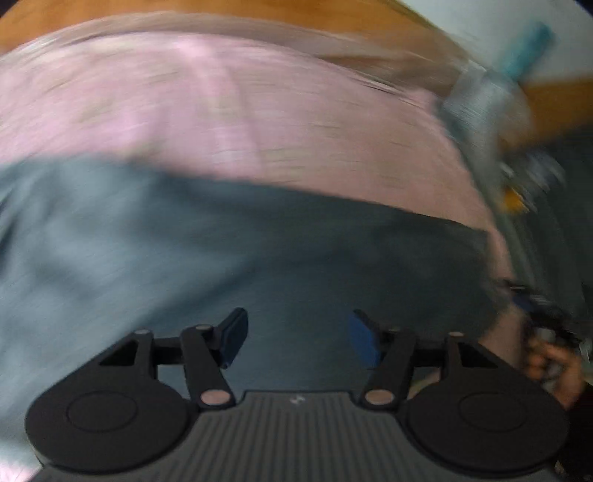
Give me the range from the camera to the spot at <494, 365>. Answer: I'd estimate 7 centimetres.
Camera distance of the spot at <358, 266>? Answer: Looks like 30 centimetres.
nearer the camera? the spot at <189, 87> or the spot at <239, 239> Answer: The spot at <239, 239> is closest.
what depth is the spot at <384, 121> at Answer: Approximately 49 centimetres.
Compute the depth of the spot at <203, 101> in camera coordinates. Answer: 30 centimetres or so.
